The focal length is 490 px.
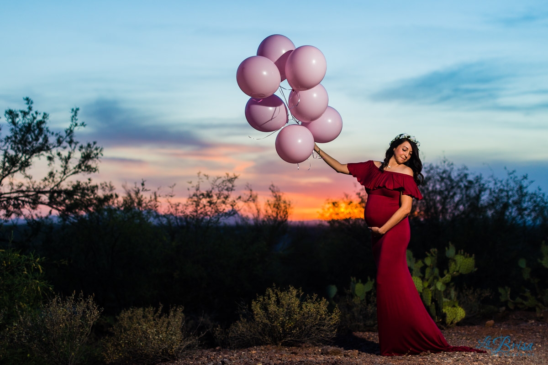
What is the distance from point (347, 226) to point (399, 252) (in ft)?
37.7

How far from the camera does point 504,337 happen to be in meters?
7.32

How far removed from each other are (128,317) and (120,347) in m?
1.30

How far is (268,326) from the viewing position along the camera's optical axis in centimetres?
661

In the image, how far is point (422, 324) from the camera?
5.66 meters

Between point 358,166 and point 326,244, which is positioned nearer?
point 358,166

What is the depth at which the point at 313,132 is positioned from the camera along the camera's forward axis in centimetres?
603

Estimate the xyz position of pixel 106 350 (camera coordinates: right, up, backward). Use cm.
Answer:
(-246, -247, -720)

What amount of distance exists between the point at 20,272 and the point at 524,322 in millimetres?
8367

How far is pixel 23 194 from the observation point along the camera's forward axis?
10.6 m

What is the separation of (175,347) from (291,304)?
5.32 ft

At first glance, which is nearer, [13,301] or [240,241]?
[13,301]

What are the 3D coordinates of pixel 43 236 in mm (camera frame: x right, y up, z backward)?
(-5584, -1309, -11844)

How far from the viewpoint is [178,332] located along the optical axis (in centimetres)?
613

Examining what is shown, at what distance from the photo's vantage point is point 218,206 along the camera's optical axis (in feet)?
52.4

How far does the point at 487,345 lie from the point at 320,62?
14.8 feet

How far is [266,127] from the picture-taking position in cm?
580

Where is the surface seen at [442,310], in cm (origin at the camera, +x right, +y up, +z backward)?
(285, -216, -827)

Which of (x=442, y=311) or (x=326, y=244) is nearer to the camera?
(x=442, y=311)

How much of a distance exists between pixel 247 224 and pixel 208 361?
1267 cm

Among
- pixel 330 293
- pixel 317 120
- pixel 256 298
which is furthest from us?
pixel 256 298

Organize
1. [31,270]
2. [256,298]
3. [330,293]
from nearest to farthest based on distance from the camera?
[31,270], [330,293], [256,298]

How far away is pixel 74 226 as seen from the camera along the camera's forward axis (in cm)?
1238
